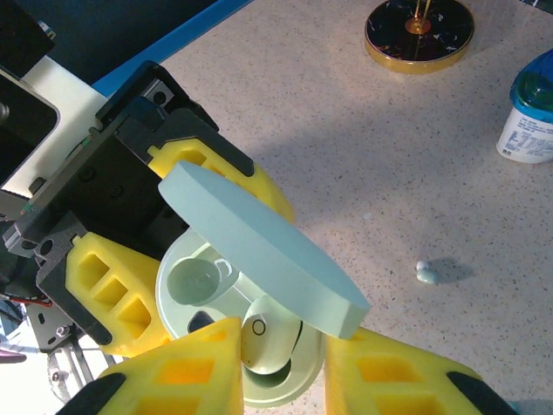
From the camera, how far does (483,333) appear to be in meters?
0.337

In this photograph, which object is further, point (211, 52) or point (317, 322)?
point (211, 52)

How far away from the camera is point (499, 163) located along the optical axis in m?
0.410

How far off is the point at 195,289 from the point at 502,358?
34.9cm

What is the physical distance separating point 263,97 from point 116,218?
0.420 metres

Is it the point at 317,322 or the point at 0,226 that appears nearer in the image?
the point at 317,322

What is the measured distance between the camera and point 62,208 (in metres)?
0.130

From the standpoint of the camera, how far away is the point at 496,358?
0.326 metres

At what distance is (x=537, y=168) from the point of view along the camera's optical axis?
399mm

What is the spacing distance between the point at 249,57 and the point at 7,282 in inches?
18.21

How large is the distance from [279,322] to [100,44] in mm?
672

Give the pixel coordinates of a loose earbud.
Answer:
(426, 273)

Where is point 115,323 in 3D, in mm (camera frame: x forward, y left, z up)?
(112, 53, -38)

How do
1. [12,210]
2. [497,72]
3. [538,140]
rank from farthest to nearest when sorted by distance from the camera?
[497,72], [538,140], [12,210]

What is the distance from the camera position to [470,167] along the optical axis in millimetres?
415

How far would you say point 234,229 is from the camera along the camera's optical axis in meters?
0.069

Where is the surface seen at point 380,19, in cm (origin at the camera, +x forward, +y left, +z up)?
(52.5, -16.1, 29.1)

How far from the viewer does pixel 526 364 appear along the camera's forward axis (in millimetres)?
319
